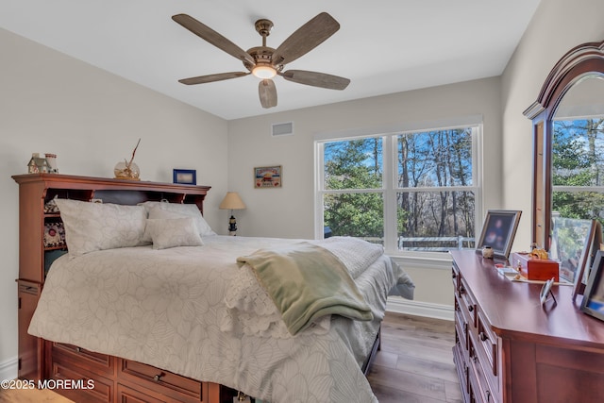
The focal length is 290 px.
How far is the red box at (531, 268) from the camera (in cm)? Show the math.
Endpoints: (510, 263), (559, 267)
True size: about 22.5 cm
Size in pixels = sqrt((559 - 510)^2 + (267 - 263)^2) = 49 px
Distance = focal length * true size / size in pixels = 290 * 22.5 / 49 = 133.2 cm
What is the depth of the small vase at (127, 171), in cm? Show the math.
Endpoints: (113, 170), (139, 170)
True size: about 25.9 cm
Size in pixels = 139 - 113 = 26 px
Distance = focal length * true size / size in pixels = 290 * 25.9 / 26 = 288.9 cm
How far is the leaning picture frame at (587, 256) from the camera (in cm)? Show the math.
Endpoints: (601, 222), (574, 302)
True size: about 31.1 cm
Size in pixels = sqrt((601 - 574)^2 + (302 - 222)^2) = 84 px
Distance = focal length * true size / size in pixels = 290 * 31.1 / 84 = 107.4 cm
